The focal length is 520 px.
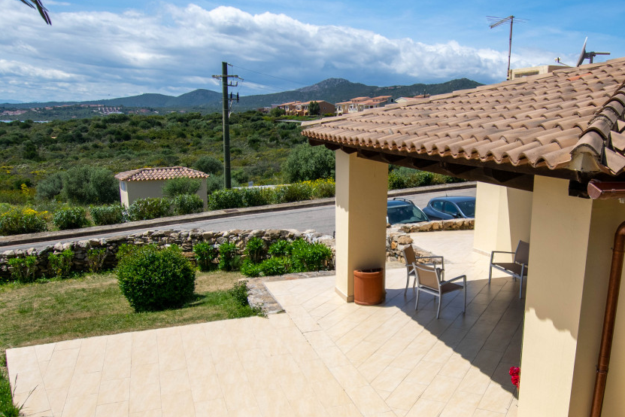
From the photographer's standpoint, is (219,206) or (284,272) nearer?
(284,272)

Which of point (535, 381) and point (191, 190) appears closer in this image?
point (535, 381)

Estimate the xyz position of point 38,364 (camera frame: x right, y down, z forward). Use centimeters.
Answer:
(-365, 216, 755)

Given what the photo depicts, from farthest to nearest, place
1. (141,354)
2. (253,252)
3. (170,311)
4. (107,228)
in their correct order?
(107,228) → (253,252) → (170,311) → (141,354)

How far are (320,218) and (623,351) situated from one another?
17651mm

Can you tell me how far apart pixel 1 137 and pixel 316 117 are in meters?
35.8

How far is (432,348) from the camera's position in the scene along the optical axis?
6.86 meters

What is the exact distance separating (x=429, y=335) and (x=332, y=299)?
7.61 feet

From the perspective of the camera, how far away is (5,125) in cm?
7744

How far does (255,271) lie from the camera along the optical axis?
39.1ft

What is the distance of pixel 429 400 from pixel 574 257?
2641 mm

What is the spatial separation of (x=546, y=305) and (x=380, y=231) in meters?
4.78

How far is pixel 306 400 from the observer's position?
5.90 m

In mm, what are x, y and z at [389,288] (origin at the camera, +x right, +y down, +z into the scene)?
(1488, 1543, 9730)

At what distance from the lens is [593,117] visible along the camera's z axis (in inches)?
157

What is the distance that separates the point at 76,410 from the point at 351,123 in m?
5.53

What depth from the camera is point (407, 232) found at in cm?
1396

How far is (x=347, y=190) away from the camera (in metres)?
8.66

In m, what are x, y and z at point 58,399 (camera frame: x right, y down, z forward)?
(-2.94, 2.27, 6.47)

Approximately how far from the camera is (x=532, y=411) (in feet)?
13.9

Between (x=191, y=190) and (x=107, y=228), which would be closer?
(x=107, y=228)

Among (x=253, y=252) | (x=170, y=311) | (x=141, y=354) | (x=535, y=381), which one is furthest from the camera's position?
(x=253, y=252)

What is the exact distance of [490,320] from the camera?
7685 mm
